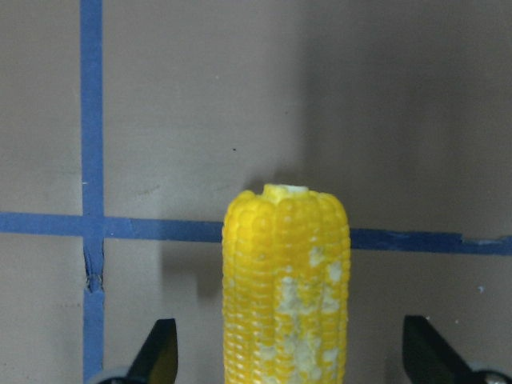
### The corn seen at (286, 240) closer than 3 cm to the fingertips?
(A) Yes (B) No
B

